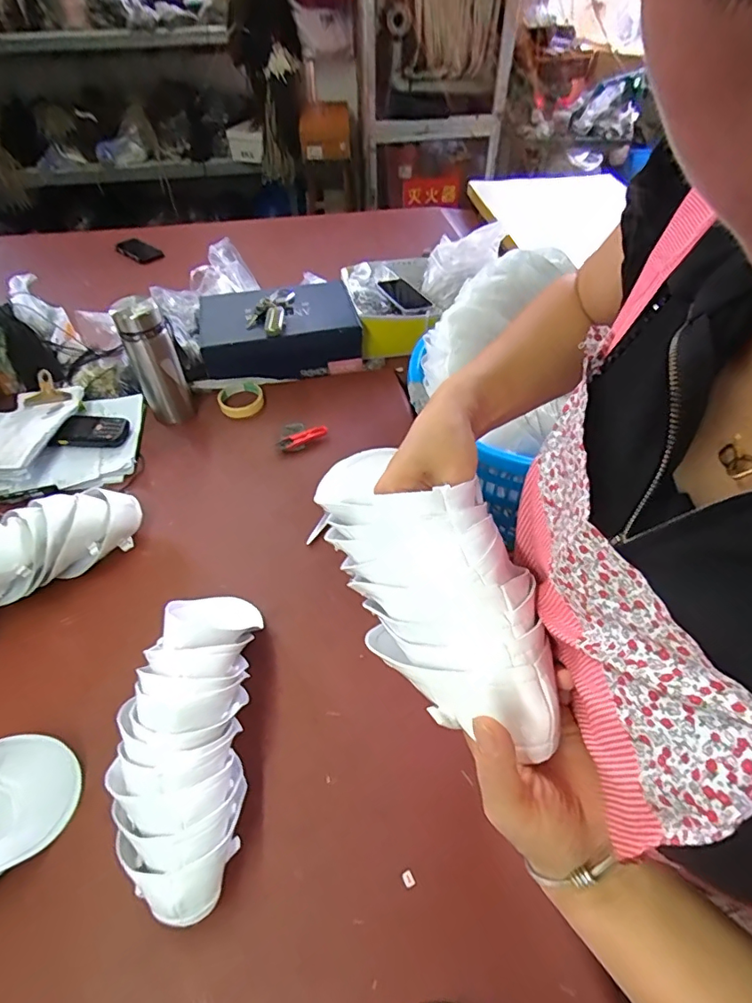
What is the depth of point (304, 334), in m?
1.042
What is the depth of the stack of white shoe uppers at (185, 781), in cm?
56.4
